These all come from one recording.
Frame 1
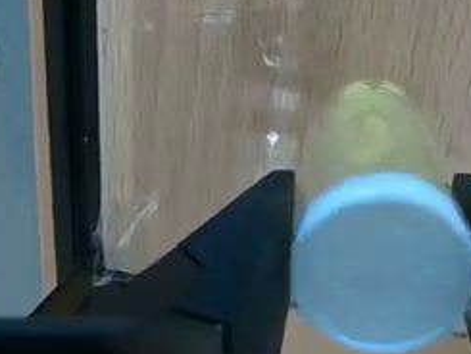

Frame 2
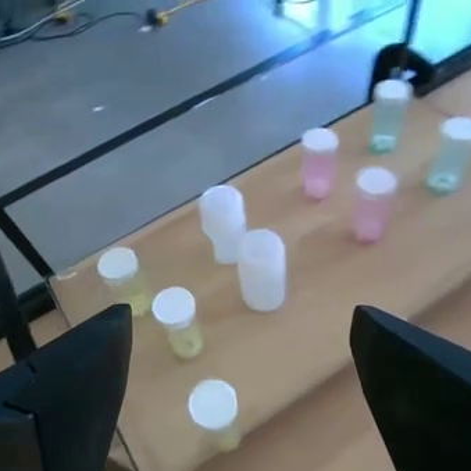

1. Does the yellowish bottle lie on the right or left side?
left
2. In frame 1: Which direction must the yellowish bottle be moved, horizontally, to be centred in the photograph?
left
